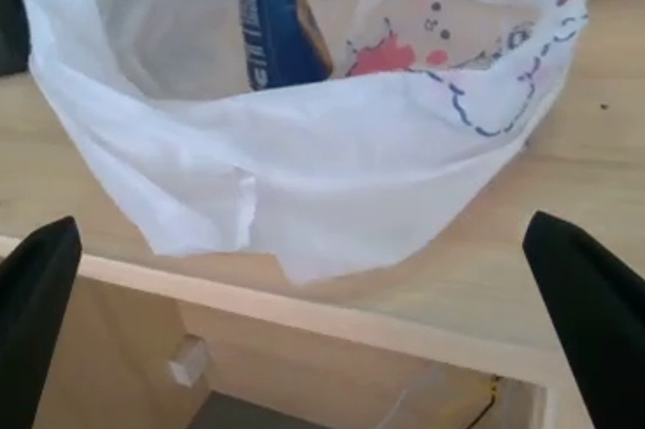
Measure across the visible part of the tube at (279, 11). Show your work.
Actual span ≈ 4.2 cm
Opposite edges: (238, 18), (310, 7)
Span in pixels = sqrt((310 - 238)^2 + (18 - 7)^2) = 73 px
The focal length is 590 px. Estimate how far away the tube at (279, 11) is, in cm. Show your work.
Depth = focal length * actual span / span in pixels = 590 * 4.2 / 73 = 33.9 cm
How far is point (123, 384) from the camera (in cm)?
112.7
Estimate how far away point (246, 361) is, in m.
1.228
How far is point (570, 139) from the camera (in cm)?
31.3
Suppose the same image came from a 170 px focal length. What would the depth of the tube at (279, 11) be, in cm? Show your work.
Depth = focal length * actual span / span in pixels = 170 * 4.2 / 73 = 9.8 cm
